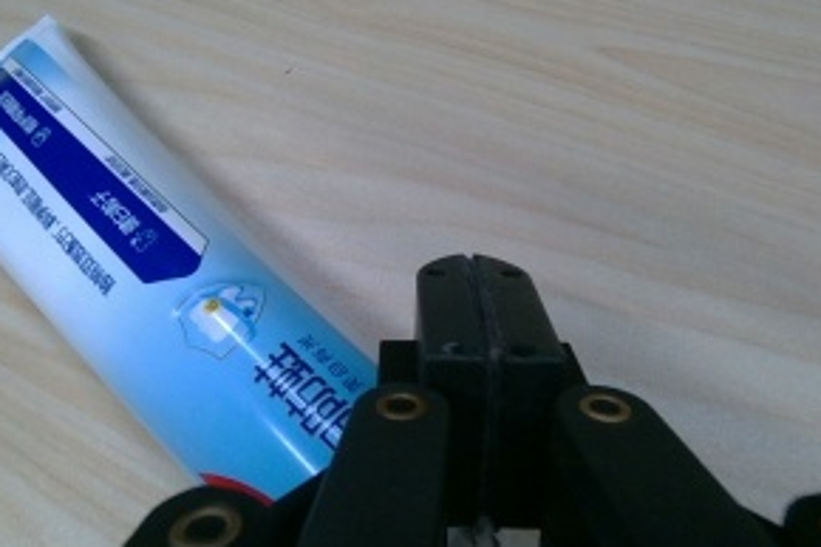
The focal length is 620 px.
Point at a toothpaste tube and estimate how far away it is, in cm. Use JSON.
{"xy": [225, 364], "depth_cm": 11.5}
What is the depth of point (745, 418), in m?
0.125
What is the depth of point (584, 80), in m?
0.166
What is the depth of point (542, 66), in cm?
16.9
